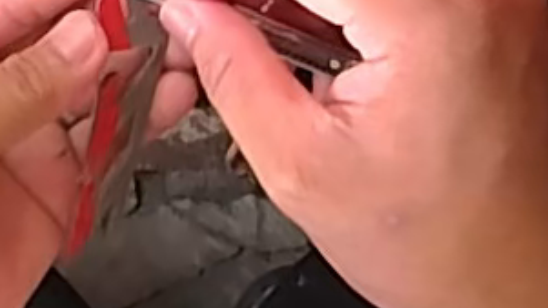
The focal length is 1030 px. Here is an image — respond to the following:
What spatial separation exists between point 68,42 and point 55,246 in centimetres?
7.3

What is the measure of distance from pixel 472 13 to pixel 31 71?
0.400 feet

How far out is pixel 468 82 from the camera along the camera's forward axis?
25.1 centimetres

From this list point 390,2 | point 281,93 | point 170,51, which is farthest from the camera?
point 170,51

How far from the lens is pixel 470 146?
0.257 metres

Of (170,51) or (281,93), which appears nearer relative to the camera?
(281,93)

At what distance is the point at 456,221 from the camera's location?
0.264 meters

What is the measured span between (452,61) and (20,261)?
151 millimetres

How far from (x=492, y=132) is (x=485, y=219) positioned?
23 millimetres

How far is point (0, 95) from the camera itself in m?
0.282

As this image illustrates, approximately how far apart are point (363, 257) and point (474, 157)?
1.61 inches

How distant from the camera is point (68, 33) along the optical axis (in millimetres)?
294

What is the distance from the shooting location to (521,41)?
257 mm

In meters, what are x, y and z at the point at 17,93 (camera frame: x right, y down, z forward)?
(-0.072, -0.017, 0.284)

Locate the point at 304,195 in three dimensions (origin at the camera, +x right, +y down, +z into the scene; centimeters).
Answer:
(0.8, 1.1, 27.3)

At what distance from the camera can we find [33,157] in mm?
326

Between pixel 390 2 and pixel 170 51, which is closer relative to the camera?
pixel 390 2

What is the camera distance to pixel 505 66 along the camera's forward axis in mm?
255

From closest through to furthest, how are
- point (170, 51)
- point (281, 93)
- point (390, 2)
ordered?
point (390, 2)
point (281, 93)
point (170, 51)

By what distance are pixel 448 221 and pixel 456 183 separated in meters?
0.010

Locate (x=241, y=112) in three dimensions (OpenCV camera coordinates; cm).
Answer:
(-0.9, -1.1, 28.2)

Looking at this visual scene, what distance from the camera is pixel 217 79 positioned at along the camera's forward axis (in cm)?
28.6
